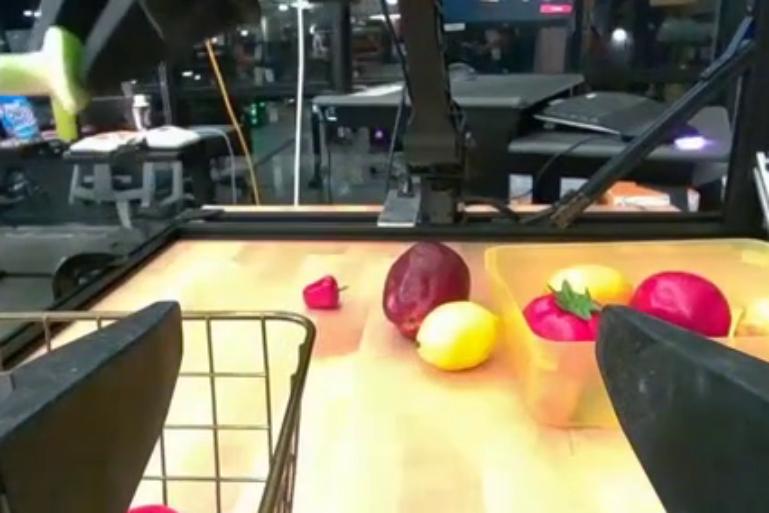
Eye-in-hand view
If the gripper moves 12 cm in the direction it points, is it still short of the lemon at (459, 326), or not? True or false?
true
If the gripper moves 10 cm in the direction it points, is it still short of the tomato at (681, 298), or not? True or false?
true
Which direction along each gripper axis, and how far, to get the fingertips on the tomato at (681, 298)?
right by 23.2 cm, down by 13.7 cm and forward by 27.8 cm
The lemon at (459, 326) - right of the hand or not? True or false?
true
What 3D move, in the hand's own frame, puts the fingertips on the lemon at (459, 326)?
right by 7.8 cm, down by 17.2 cm and forward by 30.0 cm
